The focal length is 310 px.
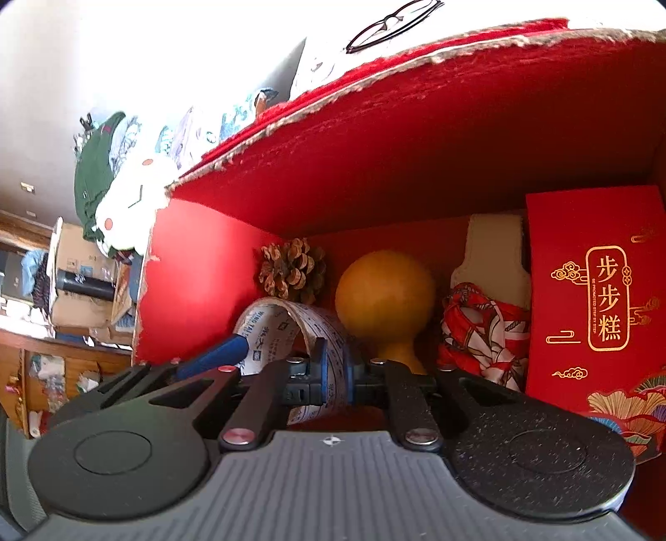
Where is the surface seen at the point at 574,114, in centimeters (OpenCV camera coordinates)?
(9.2, -5.9, 8.0)

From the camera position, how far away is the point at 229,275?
0.232 metres

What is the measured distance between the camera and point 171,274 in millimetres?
191

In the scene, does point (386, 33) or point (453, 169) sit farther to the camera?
point (386, 33)

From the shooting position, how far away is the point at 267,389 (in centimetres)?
7.6

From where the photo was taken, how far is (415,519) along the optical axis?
3.4cm

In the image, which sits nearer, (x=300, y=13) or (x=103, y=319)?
(x=300, y=13)

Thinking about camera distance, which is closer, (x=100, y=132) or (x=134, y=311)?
(x=100, y=132)

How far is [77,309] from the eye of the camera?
80.8 cm

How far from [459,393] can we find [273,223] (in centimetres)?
20.2

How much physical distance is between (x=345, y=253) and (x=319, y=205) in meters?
0.054

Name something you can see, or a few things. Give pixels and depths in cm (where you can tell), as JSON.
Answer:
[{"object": "red gift carton", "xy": [600, 300]}, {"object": "beige tape roll", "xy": [268, 336], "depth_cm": 21.6}, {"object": "red patterned cloth", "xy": [483, 328], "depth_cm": 13.6}]

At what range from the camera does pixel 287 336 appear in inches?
8.97

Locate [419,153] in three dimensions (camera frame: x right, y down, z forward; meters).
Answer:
(0.039, -0.052, 0.129)

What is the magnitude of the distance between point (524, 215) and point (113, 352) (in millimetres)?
2782

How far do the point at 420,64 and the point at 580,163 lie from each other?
90mm

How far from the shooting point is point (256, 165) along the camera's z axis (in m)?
0.156

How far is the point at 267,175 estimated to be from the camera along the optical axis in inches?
6.51
